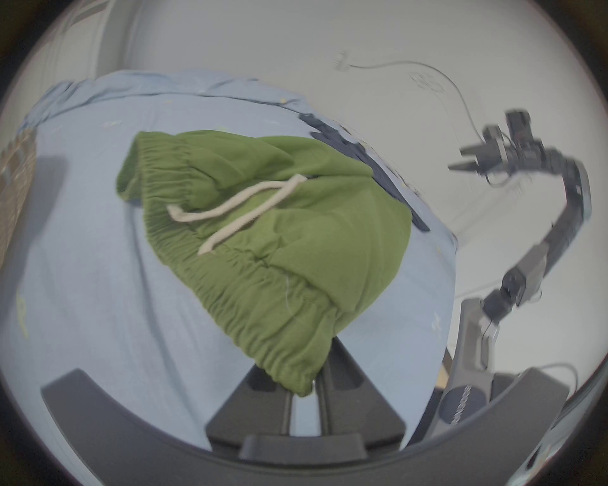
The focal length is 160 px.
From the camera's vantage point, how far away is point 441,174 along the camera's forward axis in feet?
2.08

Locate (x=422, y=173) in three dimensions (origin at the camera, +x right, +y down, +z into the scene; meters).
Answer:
(0.616, -0.363, 0.704)

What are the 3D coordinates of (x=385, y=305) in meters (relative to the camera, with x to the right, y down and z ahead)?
(0.101, 0.078, 0.187)

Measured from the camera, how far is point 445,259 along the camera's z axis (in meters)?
0.43

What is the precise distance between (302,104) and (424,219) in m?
0.78

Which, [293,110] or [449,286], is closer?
[449,286]

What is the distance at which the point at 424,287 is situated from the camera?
0.26 metres

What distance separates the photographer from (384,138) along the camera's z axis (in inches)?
31.50

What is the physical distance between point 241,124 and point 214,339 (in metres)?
0.43

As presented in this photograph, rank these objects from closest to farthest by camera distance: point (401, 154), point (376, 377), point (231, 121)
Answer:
point (376, 377) → point (231, 121) → point (401, 154)

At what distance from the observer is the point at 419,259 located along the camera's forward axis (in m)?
0.32

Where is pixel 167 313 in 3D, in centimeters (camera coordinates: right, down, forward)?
(-9.5, 4.9, 8.7)

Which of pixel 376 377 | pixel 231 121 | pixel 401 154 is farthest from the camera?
pixel 401 154

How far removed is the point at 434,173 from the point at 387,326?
0.87 metres

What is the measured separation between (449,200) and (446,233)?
173mm

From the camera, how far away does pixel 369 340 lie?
14.7 cm

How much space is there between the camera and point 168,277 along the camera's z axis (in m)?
0.10

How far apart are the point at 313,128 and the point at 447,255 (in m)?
0.70

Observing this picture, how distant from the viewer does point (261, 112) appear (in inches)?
17.83

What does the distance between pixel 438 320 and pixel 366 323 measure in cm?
19.4

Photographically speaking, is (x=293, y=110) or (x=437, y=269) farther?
(x=293, y=110)

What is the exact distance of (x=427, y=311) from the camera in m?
0.22

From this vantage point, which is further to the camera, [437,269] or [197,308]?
[437,269]
